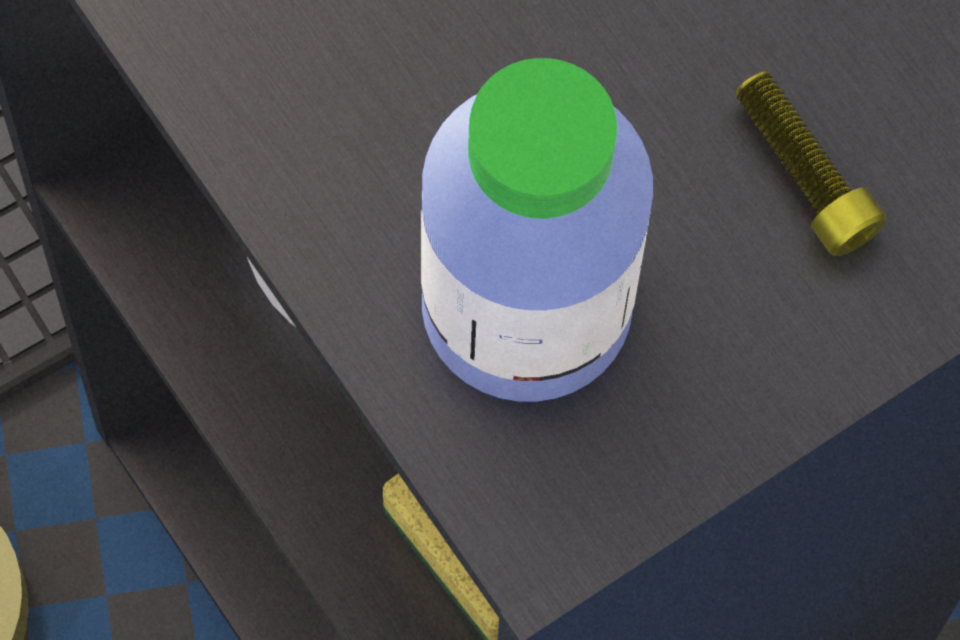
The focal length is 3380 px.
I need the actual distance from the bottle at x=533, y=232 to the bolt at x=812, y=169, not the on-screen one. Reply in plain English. approx 11.0 cm
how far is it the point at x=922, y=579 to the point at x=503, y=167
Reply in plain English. 40.8 cm or so.
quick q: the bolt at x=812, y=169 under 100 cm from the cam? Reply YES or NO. YES.
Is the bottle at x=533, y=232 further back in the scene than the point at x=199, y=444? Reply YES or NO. NO.
